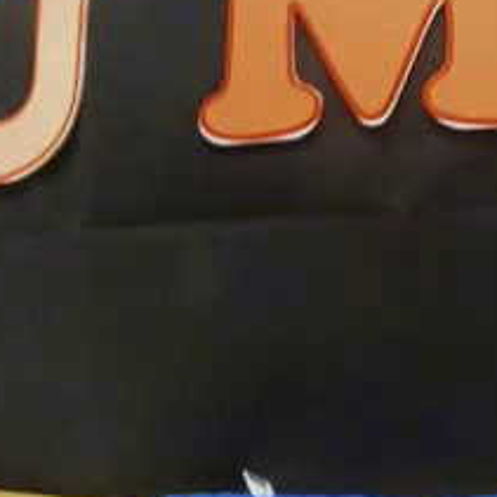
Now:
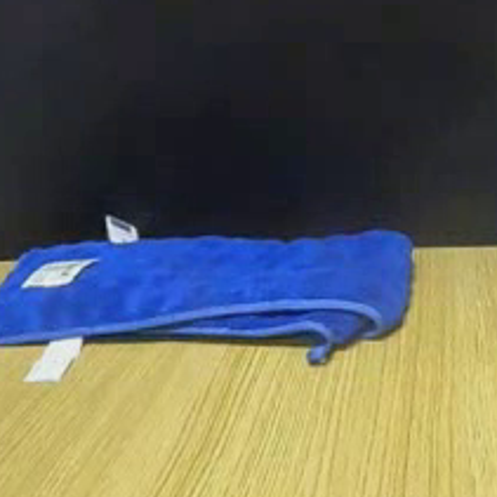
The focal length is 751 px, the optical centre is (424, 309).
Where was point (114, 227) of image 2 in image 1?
[250, 480]
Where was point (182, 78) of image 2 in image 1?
[334, 337]
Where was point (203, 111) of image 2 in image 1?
[354, 369]
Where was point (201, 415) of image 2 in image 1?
out of view
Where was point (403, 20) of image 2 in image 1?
out of view
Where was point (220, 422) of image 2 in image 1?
out of view
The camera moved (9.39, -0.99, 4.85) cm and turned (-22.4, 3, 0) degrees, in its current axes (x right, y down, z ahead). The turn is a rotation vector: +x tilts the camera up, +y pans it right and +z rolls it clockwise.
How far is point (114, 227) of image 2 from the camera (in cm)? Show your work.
Same point in image 1: (250, 480)
Lens distortion: too large to triangulate
Depth ~ 70.6 cm
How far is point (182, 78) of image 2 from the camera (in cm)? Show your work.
Same point in image 1: (334, 337)
Lens distortion: too large to triangulate
Depth ~ 61.6 cm
